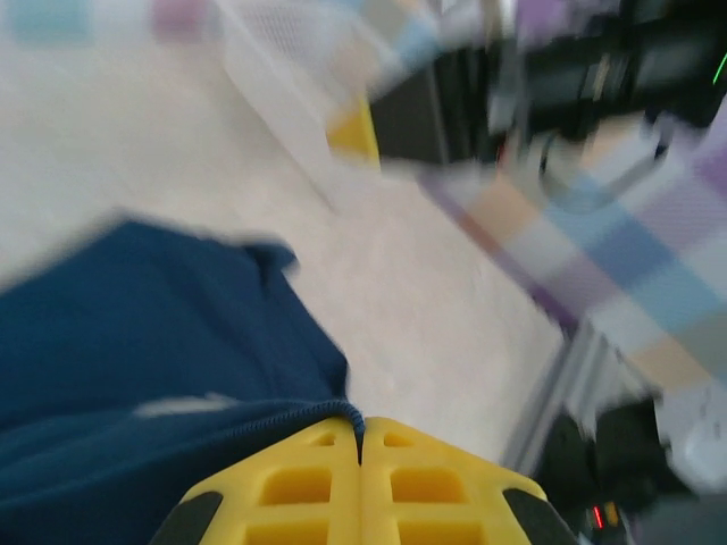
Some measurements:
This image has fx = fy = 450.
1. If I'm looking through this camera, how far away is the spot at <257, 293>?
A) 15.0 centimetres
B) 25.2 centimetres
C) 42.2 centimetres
C
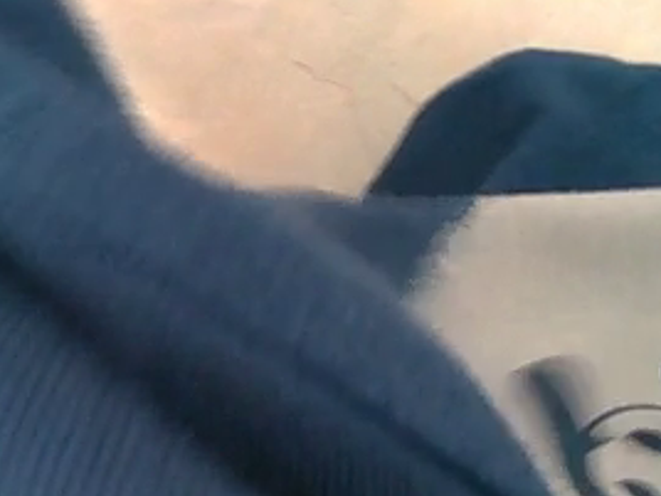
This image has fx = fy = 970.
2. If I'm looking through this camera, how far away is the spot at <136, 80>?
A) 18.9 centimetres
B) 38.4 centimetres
B
